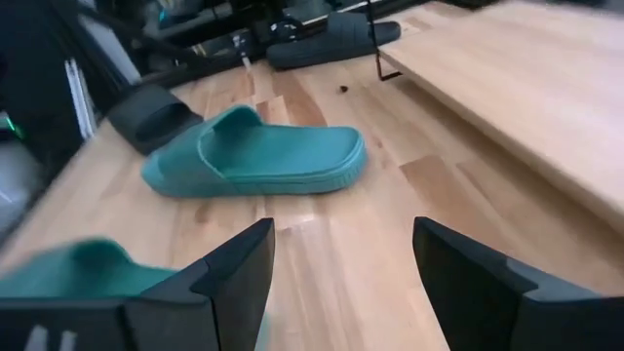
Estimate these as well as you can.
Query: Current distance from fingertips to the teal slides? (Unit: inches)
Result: 9.4 in
